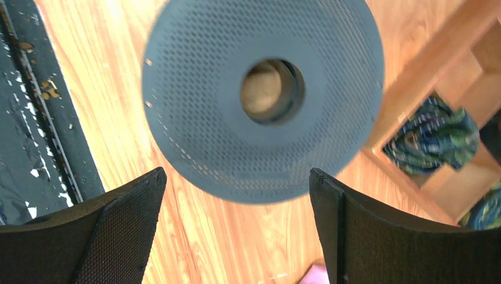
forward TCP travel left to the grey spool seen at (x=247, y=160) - 1.8 inches.
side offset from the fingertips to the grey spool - Right by 0.2 inches.
